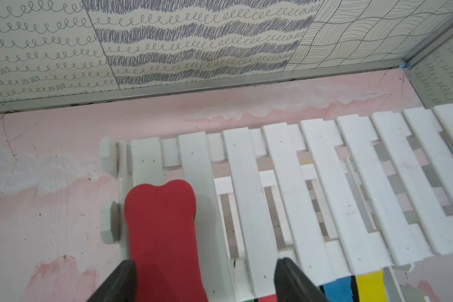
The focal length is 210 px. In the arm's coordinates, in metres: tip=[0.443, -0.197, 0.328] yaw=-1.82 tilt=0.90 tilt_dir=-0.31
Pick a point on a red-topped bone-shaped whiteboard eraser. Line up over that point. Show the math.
Red-topped bone-shaped whiteboard eraser: at (162, 245)
Where the gripper would land: (205, 270)
Gap right in the picture ≈ -0.021 m
Gap up in the picture ≈ 0.010 m
Picture right, in the arm's axes = (cos(yaw), sin(yaw)) = (cos(-1.82), sin(-1.82)) = (-0.247, -0.969)
Picture up, in the arm's axes = (-sin(yaw), cos(yaw)) = (0.969, -0.247)
Move = gap right × picture right + gap up × picture up = -0.021 × (-0.247, -0.969) + 0.010 × (0.969, -0.247) = (0.015, 0.018) m
Goal = tip + move = (0.443, -0.197) + (0.015, 0.018) = (0.458, -0.179) m
Length of the move = √(0.015² + 0.018²) = 0.023 m
Lined up before moving (within 0.02 m)? 0.023 ≥ 0.02, so no
